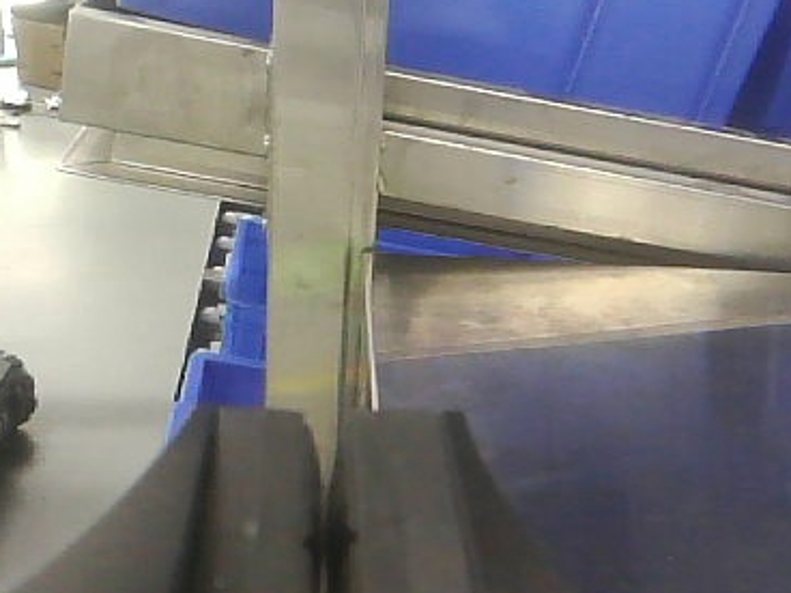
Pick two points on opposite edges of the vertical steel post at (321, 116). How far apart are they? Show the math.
True size ≈ 5.9 cm
Opposite edges: (272, 115), (380, 118)
Apparent size = √((380 − 272)² + (118 − 115)²) = 108 px
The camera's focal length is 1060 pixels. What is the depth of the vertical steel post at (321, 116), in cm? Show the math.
Distance = focal length × true size ÷ apparent size = 1060 × 5.9 ÷ 108 = 57.9 cm
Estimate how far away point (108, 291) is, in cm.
247.8
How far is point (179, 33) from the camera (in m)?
0.621
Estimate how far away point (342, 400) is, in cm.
62.3
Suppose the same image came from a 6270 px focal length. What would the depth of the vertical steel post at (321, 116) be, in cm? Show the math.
Distance = focal length × true size ÷ apparent size = 6270 × 5.9 ÷ 108 = 342.5 cm
